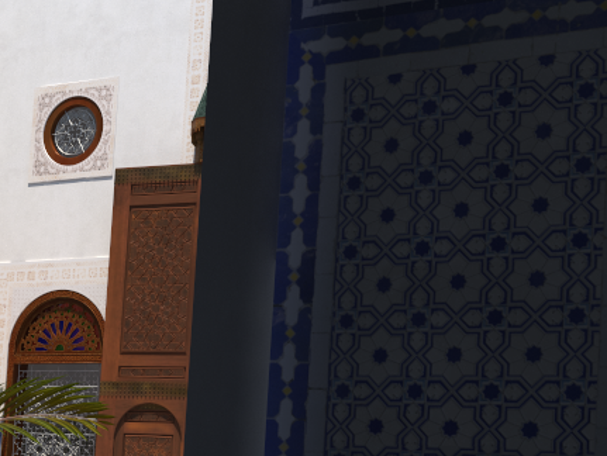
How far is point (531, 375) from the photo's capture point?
964mm

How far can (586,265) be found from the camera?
971 mm

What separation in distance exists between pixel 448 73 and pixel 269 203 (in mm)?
175

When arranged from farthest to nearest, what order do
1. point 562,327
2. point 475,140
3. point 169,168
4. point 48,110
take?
point 48,110, point 169,168, point 475,140, point 562,327

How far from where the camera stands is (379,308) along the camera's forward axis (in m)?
1.02

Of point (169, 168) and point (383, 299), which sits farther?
point (169, 168)

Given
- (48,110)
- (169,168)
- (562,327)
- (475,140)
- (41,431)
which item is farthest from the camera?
(41,431)

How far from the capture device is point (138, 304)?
6.35 m

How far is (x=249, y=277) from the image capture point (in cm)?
102

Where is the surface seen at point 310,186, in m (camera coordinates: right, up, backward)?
(0.00, 0.03, -1.07)

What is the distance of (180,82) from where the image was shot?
669 cm

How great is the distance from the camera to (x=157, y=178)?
21.3ft

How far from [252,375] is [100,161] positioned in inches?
231

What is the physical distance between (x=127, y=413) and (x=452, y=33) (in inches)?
212

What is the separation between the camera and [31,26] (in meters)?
7.16

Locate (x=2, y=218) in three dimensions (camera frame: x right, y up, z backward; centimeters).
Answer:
(-170, 6, -693)

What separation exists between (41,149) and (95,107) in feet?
1.27

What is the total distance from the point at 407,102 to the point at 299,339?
0.21 meters

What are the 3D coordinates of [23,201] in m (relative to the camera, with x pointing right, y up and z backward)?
(-1.57, 0.15, -6.90)

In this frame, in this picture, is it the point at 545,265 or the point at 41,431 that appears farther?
the point at 41,431

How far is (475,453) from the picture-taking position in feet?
3.16

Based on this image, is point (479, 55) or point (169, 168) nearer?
point (479, 55)

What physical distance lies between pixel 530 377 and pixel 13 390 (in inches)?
199
